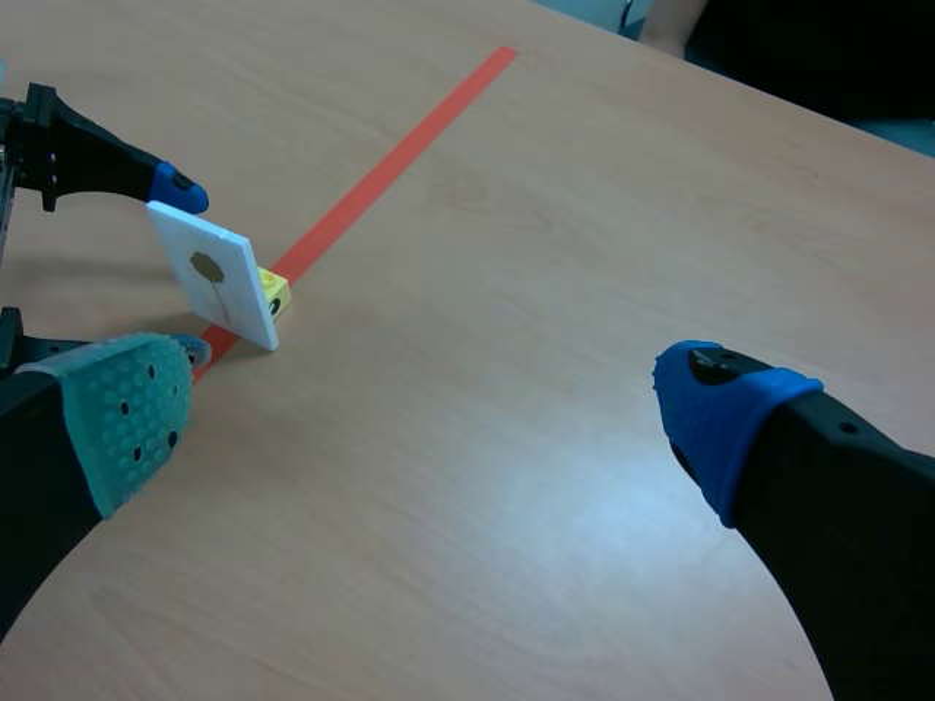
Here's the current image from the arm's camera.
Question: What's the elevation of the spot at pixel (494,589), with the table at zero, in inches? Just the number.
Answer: 0.0

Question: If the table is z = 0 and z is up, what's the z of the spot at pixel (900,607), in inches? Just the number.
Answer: 9.4

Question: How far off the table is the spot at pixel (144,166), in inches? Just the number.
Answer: 3.2

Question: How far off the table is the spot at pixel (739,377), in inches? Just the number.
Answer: 9.0

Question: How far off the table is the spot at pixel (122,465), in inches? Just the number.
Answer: 8.2

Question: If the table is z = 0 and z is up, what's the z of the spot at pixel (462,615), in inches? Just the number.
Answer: 0.0

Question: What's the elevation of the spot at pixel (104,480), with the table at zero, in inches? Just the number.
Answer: 8.3

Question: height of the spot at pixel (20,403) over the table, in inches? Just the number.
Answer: 9.1

